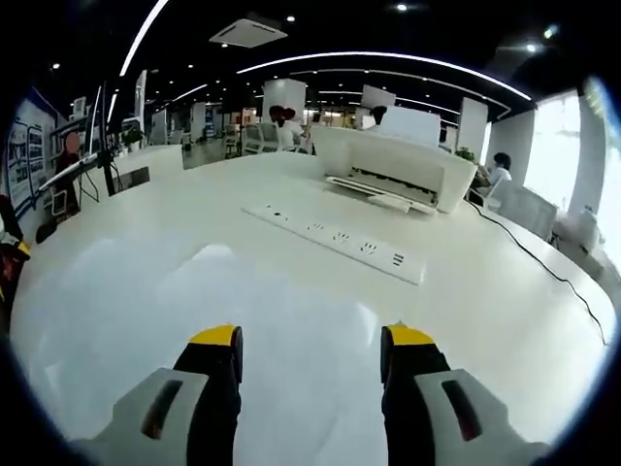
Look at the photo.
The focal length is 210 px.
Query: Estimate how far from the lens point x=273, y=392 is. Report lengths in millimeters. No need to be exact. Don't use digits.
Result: One hundred four millimetres
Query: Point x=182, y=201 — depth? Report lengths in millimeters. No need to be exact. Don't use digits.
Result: Three hundred sixty millimetres
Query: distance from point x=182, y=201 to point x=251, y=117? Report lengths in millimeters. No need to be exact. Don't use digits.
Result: Five thousand one hundred twenty-five millimetres
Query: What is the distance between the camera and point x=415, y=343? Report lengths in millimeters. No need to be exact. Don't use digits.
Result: Eighty millimetres
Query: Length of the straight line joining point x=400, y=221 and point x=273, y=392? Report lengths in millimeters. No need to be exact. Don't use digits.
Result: Three hundred thirty-five millimetres
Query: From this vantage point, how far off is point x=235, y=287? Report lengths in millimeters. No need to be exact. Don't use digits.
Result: One hundred eighty-five millimetres
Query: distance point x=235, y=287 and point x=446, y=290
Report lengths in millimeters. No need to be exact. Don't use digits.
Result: Two hundred thirty-seven millimetres
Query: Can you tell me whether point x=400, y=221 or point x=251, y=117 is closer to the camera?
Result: Point x=400, y=221
